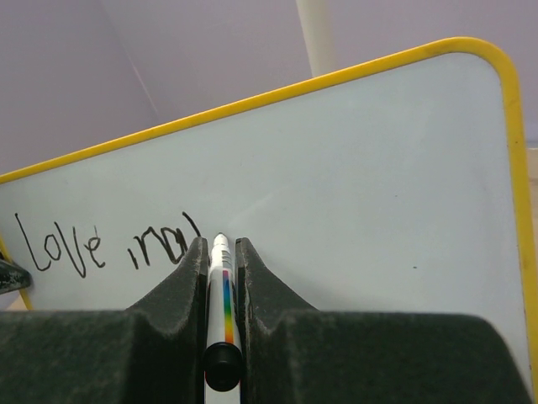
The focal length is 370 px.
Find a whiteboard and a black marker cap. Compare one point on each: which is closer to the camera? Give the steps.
Whiteboard: at (357, 168), depth ≈ 18.0 cm
Black marker cap: at (224, 365), depth ≈ 8.5 cm
Depths: 8.5 < 18.0
Answer: black marker cap
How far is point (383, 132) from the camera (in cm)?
17.1
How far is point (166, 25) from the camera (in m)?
0.716
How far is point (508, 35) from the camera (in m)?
0.445
